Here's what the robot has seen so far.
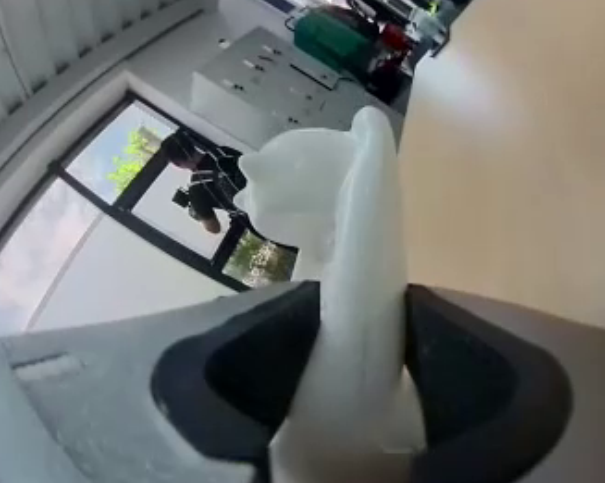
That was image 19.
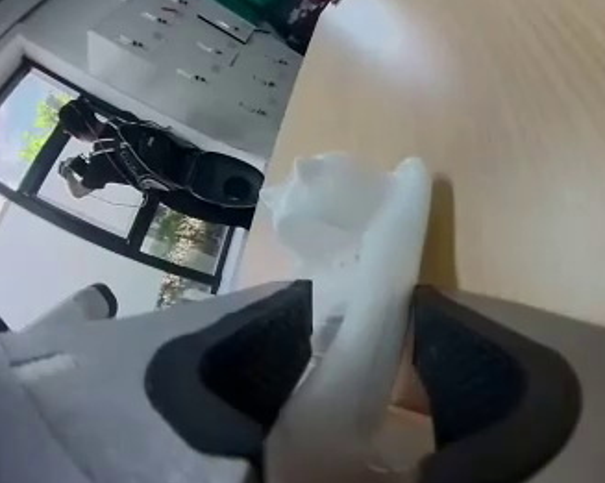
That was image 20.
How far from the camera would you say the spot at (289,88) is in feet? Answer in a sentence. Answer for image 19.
That's 6.0 ft.
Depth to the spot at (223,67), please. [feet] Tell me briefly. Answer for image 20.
Roughly 5.2 ft.
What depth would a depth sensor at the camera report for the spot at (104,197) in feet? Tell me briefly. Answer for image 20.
6.1 ft from the camera.
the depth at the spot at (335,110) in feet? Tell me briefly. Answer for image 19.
Somewhere near 6.3 ft.
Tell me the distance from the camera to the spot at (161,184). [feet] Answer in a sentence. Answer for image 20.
That's 4.7 ft.
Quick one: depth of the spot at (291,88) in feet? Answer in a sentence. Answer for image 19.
The camera is 6.1 ft from the spot at (291,88).
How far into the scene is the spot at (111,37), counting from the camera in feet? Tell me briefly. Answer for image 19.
Looks like 6.0 ft.
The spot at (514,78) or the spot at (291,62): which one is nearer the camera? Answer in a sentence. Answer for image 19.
The spot at (514,78) sits closer.
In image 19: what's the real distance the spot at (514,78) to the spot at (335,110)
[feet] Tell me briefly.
approx 6.0 ft
